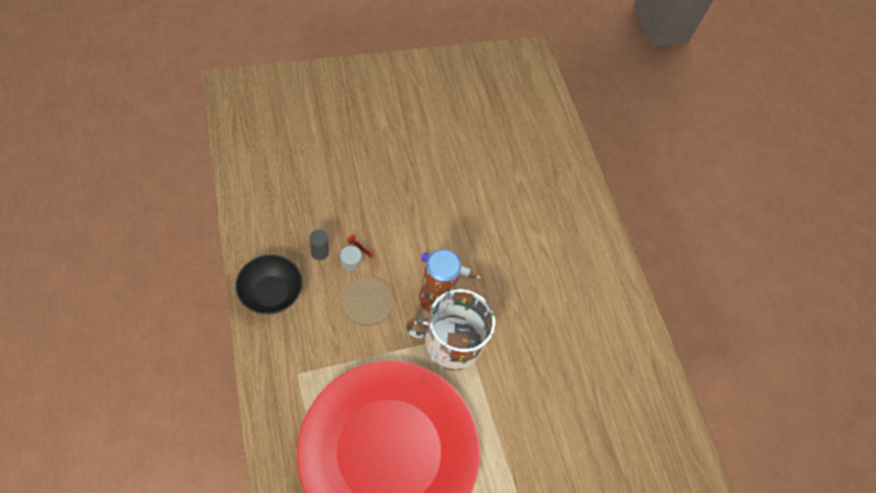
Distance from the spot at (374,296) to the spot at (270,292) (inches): 6.6in
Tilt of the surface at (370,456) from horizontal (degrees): 0°
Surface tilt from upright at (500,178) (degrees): 90°
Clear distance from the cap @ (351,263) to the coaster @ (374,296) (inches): 0.7in
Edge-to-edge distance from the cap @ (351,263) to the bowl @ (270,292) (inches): 2.8in
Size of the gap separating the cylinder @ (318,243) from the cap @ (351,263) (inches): 0.9in
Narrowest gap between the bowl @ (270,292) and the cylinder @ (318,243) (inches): 1.5in
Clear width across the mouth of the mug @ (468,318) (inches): 3.6in
